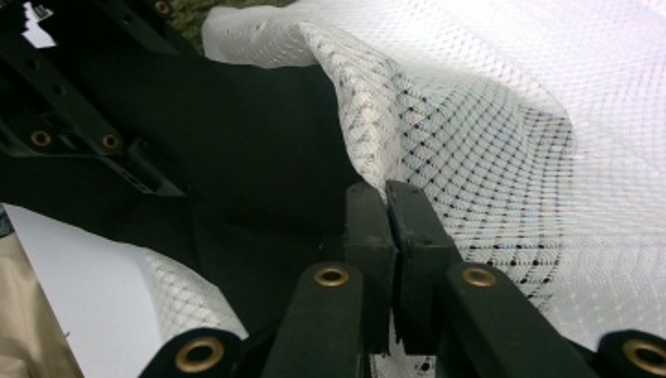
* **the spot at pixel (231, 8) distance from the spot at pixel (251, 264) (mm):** 172
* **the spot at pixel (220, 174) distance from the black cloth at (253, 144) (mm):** 20
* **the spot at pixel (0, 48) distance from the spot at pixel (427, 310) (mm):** 151
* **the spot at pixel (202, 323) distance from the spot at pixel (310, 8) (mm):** 235
